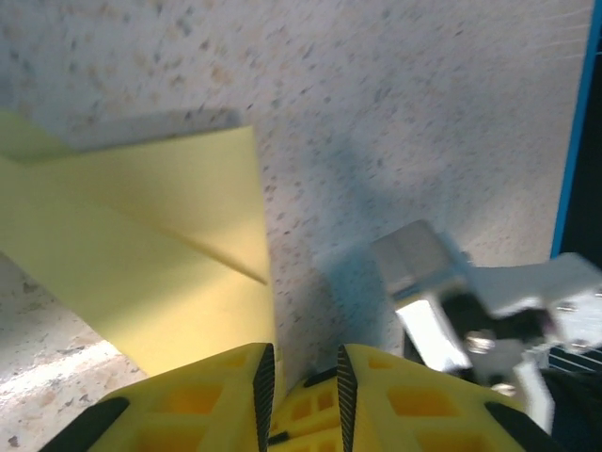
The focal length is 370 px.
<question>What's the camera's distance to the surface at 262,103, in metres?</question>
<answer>Depth: 0.132 metres.</answer>
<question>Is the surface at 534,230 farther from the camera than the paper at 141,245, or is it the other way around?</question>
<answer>The surface at 534,230 is further away.</answer>
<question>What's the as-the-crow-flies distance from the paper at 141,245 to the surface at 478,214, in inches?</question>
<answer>Around 10.3 inches, point to point.</answer>
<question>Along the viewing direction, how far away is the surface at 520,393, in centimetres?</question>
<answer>Depth: 11.3 centimetres.</answer>
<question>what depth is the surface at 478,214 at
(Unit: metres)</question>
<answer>That's 0.291 metres.</answer>
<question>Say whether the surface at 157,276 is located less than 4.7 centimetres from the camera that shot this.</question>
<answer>Nope</answer>
